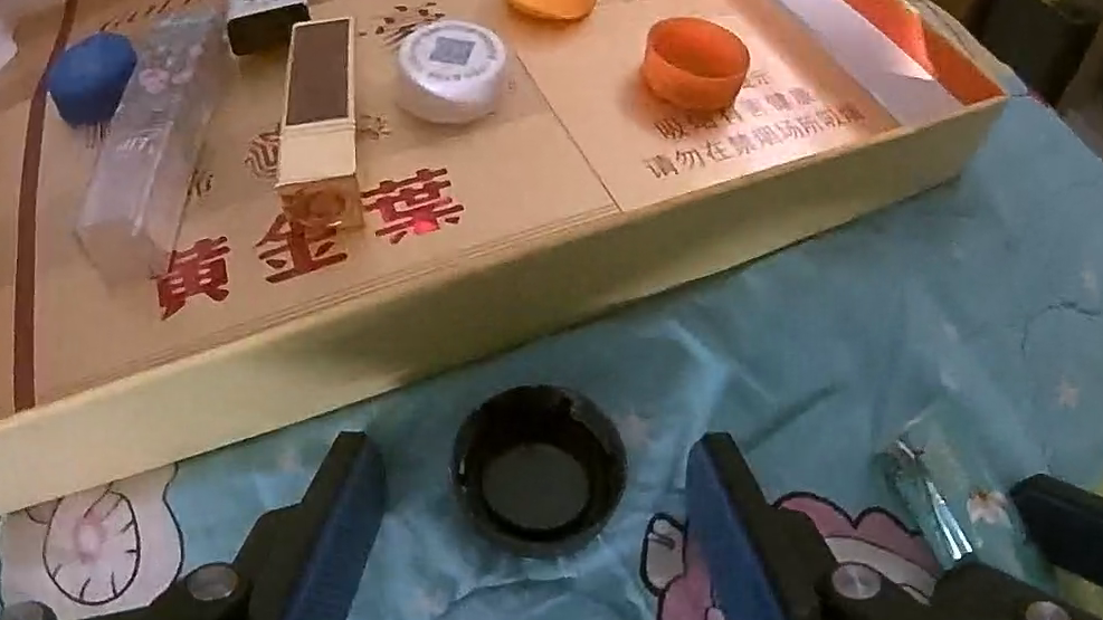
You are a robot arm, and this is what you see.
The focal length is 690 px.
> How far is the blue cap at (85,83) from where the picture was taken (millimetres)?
159 mm
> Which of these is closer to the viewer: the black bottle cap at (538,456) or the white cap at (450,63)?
the black bottle cap
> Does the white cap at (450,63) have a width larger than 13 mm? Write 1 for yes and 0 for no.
1
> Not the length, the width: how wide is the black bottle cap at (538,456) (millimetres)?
30 mm
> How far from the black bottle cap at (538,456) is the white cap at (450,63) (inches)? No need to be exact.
4 in
